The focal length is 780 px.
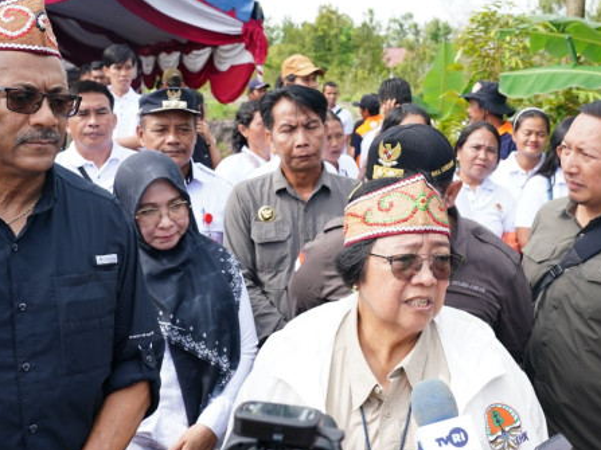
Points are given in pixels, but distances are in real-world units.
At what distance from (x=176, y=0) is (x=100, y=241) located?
6767 millimetres

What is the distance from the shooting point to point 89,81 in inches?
188

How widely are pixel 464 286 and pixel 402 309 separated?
0.78 m

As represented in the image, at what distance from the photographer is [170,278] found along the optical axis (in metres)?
3.03

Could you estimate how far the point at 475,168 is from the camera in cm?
532

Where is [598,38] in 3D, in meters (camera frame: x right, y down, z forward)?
(2.73, -1.71, 7.04)

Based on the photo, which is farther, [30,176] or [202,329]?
[202,329]

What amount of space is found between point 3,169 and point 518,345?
2.02 metres

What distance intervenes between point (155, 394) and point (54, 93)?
0.89m

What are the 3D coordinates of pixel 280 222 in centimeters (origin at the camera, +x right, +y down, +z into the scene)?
(-10, -1, 396)

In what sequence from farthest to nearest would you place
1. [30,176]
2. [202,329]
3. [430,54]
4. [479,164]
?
[430,54] > [479,164] > [202,329] > [30,176]

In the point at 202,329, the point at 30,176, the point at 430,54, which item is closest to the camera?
the point at 30,176

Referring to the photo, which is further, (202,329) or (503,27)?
(503,27)

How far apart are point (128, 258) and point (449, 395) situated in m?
1.00

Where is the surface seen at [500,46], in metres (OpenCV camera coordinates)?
(2.31, -2.06, 8.87)

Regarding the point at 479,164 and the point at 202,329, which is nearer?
the point at 202,329

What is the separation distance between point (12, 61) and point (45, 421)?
3.06ft

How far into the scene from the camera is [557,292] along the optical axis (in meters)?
3.01

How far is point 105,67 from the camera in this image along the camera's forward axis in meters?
7.74

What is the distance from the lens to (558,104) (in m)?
7.96

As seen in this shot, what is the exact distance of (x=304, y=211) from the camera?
4.00 metres

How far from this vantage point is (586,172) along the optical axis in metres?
3.08

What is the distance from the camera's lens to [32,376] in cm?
200
